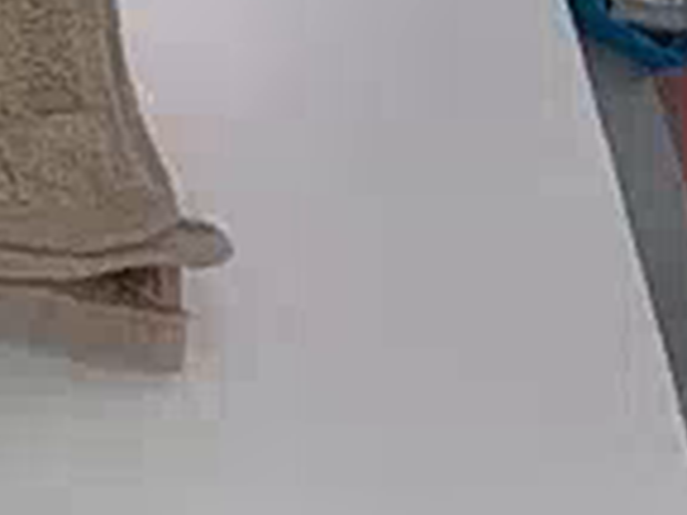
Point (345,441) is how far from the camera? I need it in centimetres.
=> Around 27.4 cm.
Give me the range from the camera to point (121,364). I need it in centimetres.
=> Roughly 23.7 cm from the viewpoint.
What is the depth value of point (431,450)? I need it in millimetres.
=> 292 mm.
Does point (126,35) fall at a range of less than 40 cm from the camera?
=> yep
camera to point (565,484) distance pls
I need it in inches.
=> Roughly 12.7 in from the viewpoint.
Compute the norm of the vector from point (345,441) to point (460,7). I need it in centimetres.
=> Roughly 16.3 cm.
